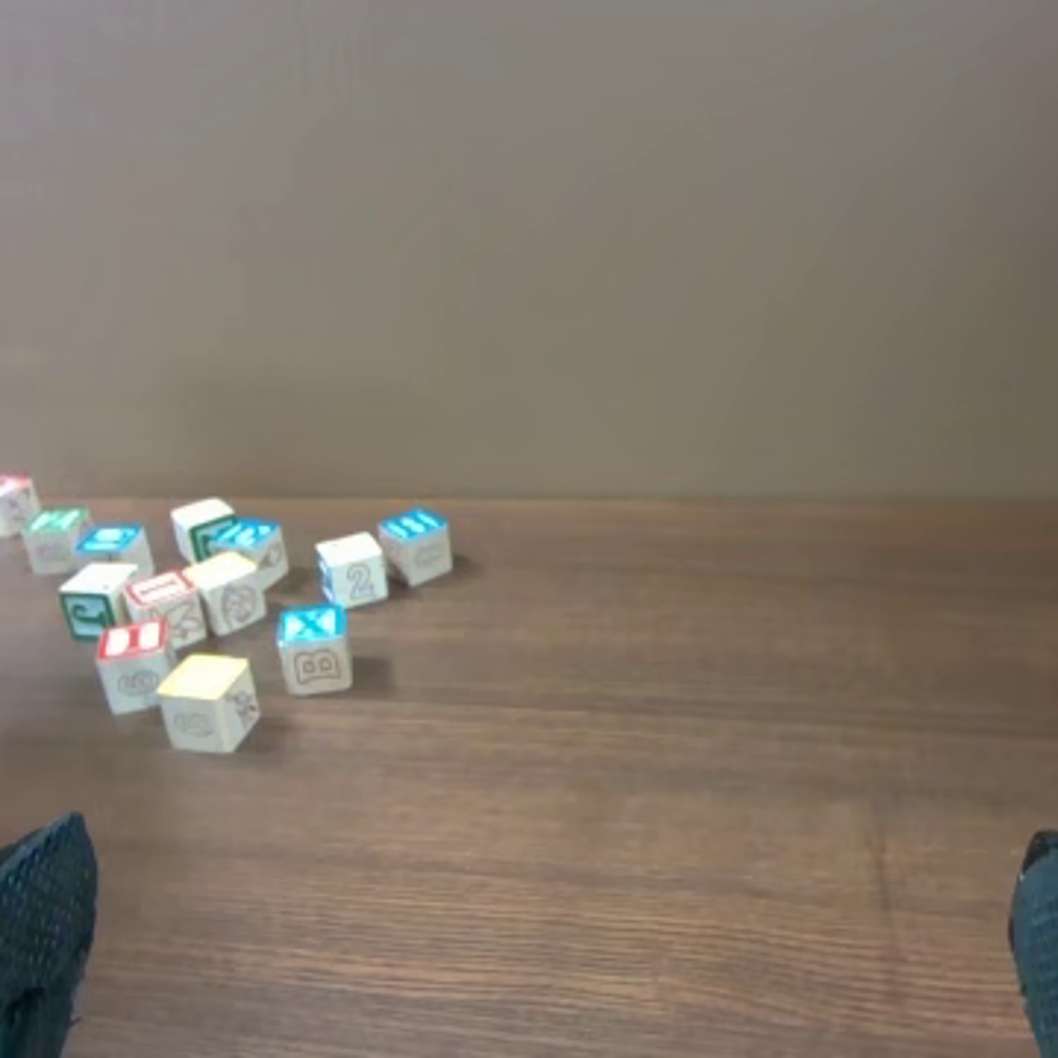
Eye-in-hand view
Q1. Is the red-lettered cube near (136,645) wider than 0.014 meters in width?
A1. yes

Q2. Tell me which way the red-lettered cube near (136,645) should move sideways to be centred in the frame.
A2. right

